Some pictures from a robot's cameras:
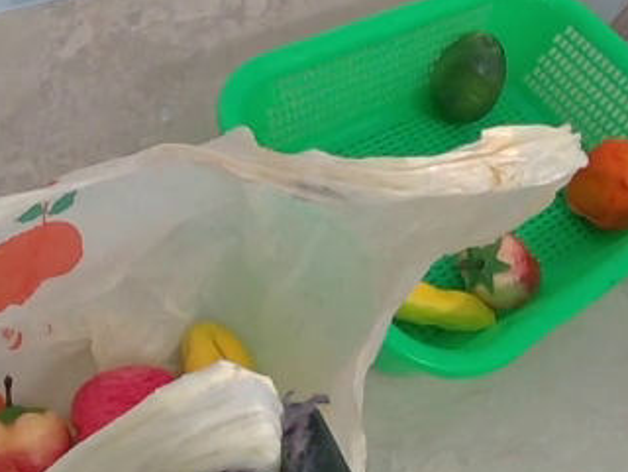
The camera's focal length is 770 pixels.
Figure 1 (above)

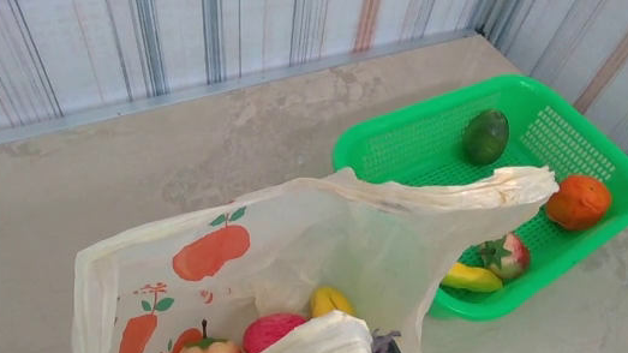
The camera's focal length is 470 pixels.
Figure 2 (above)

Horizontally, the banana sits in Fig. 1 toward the right.
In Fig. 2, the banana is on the right.
